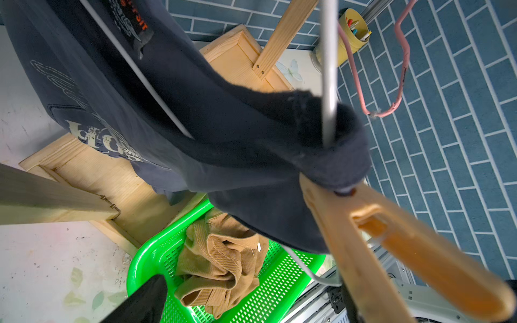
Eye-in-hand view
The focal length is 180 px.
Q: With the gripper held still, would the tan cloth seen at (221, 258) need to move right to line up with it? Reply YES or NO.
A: YES
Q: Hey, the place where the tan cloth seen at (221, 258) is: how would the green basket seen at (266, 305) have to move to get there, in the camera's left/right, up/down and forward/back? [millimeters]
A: left: 86 mm; up: 114 mm; back: 50 mm
